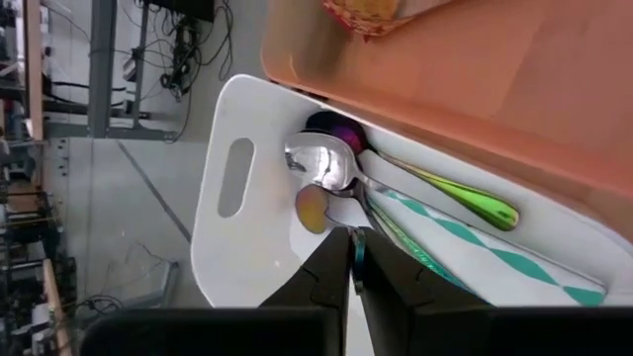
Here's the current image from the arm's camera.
How far off is pixel x=138, y=25 from whoever took this picture? Looks like 205cm.
How far does pixel x=454, y=315 lie from the point of view of this shot? Pixel x=454, y=315 sits about 4cm away.
Say which is nearer to the lens: pixel x=35, y=236 or pixel x=351, y=125. Should be pixel x=351, y=125.
At what distance from the camera does pixel x=60, y=271 appear? Approximately 245cm.
